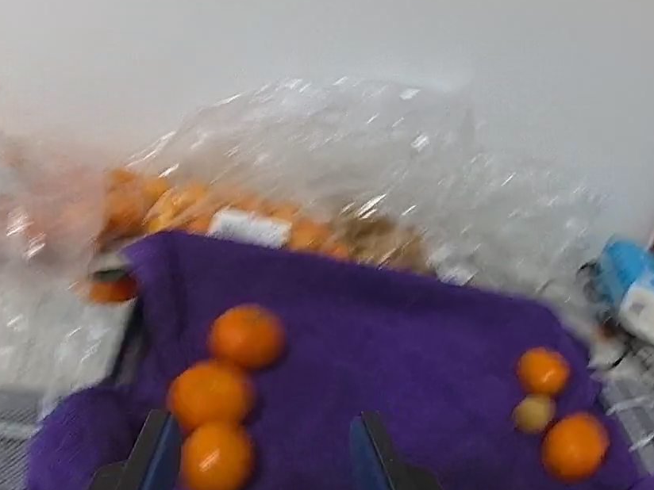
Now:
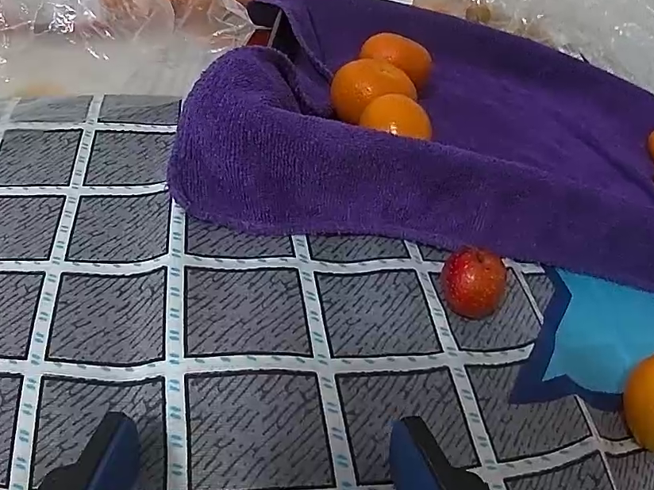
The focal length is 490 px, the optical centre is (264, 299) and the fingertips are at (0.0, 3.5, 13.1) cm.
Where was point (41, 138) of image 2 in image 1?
out of view
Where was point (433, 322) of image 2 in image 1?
out of view
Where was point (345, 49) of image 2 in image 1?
[205, 315]
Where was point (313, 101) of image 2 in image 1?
[151, 414]
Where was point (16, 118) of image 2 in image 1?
out of view
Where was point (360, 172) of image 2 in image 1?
out of view
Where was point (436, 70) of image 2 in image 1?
[293, 327]
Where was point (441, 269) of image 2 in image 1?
out of view
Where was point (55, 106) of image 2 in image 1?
out of view
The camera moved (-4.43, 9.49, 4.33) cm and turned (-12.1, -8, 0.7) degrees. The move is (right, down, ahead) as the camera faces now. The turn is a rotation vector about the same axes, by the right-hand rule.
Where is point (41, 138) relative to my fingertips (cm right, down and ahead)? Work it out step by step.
Match in image 1: out of view, so can't triangulate
Depth by eye ≈ 18.9 cm
Right of the camera ≈ -9.7 cm
Down from the camera ≈ -7.0 cm
Offset = (right, down, depth) - fingertips = (-9.7, -7.0, 18.9) - (0.0, 3.5, 13.1) = (-9.7, -10.5, 5.8) cm
If I closed now, would that point be between the fingertips? no
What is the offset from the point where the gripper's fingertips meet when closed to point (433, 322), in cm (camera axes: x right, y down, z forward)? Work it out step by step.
Match in image 1: out of view, so can't triangulate
Depth by eye ≈ 15.3 cm
Right of the camera ≈ 5.5 cm
Down from the camera ≈ 0.7 cm
Offset = (right, down, depth) - fingertips = (5.5, 0.7, 15.3) - (0.0, 3.5, 13.1) = (5.5, -2.8, 2.2) cm
If I closed now, would that point be between the fingertips? no
